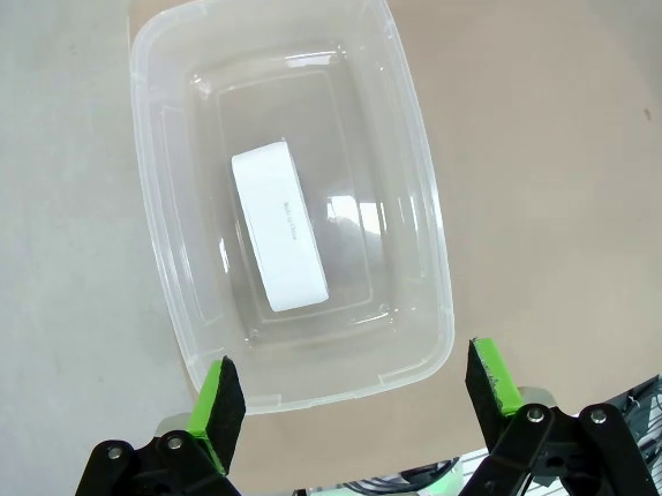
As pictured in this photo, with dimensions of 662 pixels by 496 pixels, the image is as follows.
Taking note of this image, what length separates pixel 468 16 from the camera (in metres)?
0.39

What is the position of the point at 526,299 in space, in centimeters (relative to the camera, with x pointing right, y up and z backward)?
(21.5, -5.7, -42.2)

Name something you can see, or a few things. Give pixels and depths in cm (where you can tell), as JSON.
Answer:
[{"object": "bare white clock", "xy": [281, 225], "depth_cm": 32.3}, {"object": "clear plastic bin", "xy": [414, 156]}]

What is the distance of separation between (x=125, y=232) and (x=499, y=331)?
42.54 inches

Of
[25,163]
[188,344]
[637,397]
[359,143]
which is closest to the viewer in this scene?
[188,344]

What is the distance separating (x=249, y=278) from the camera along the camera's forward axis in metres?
0.40

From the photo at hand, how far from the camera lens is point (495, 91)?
0.40m

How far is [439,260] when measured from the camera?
0.31 metres

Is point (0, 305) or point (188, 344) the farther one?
point (0, 305)

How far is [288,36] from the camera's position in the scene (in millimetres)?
353

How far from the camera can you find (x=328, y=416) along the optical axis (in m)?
0.42

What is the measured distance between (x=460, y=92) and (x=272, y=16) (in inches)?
8.10

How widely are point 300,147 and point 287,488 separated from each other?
37.8 cm

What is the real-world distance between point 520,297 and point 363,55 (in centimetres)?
30.4

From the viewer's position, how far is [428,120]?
0.40m

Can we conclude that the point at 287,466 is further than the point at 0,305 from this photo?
No

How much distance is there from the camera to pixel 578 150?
411 mm

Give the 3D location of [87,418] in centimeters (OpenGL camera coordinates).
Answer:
(-82.3, -58.0, -116.1)
